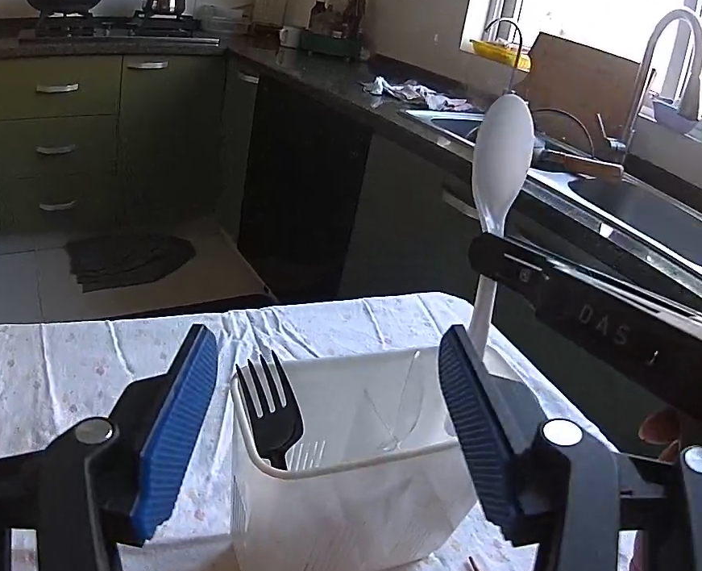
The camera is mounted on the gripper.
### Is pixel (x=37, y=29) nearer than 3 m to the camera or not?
yes

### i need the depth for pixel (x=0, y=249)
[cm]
approximately 155.4 cm

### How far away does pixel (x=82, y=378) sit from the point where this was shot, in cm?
approximately 38.1 cm

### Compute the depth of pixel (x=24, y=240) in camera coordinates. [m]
approximately 1.604 m

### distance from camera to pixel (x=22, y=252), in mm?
approximately 1623 mm

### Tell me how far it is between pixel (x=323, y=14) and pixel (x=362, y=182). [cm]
approximately 103.1 cm

